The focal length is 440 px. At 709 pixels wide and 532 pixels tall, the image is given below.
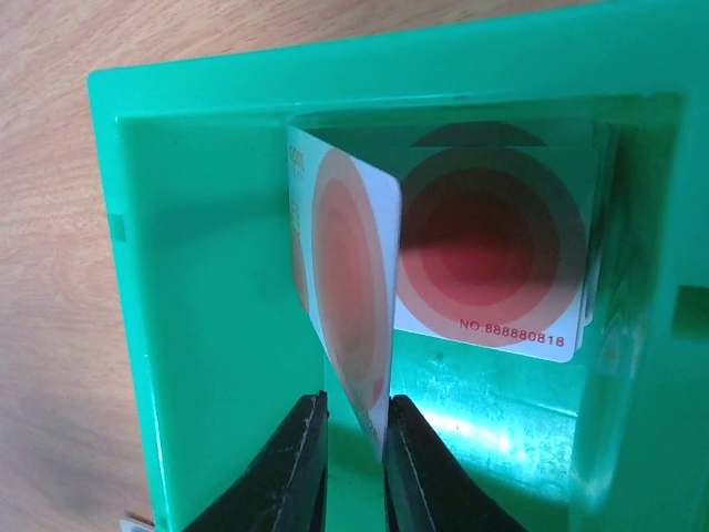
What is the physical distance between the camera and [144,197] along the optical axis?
9.9 cm

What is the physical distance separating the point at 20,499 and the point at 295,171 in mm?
496

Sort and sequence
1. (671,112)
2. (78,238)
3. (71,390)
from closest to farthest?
1. (671,112)
2. (78,238)
3. (71,390)

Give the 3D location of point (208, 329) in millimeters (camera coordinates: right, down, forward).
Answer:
(-40, 19, 121)

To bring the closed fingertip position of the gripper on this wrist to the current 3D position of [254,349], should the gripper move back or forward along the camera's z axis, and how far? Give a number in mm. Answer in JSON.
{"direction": "forward", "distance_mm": 43}

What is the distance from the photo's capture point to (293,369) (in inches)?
6.23

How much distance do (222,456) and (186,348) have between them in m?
0.042

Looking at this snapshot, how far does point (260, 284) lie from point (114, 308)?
0.542 ft

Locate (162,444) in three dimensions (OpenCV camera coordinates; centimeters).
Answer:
(-5.0, 4.9, 11.5)

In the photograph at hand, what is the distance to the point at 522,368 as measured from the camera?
0.139 meters

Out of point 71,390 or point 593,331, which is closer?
point 593,331

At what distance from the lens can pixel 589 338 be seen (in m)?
0.121

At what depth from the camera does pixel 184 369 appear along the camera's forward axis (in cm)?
11.6

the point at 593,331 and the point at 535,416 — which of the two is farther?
the point at 535,416

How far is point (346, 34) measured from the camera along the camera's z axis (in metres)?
0.145

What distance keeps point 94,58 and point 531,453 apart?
25.8 cm

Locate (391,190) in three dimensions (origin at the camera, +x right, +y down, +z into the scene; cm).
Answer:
(0.6, -1.1, 6.7)

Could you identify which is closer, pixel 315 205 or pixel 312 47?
pixel 312 47

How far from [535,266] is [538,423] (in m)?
0.063

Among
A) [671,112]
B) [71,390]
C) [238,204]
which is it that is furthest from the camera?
[71,390]

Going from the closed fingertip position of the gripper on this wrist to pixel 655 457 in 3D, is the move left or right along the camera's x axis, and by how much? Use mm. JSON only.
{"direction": "right", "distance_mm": 38}

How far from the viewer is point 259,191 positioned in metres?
0.130

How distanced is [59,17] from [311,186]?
0.204m

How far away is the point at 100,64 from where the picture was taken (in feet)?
0.695

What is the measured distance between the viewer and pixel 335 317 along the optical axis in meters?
0.105

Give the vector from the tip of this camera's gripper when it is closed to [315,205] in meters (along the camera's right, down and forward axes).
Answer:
(-0.010, -0.048, 0.015)

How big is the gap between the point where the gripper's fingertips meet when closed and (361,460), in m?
0.101
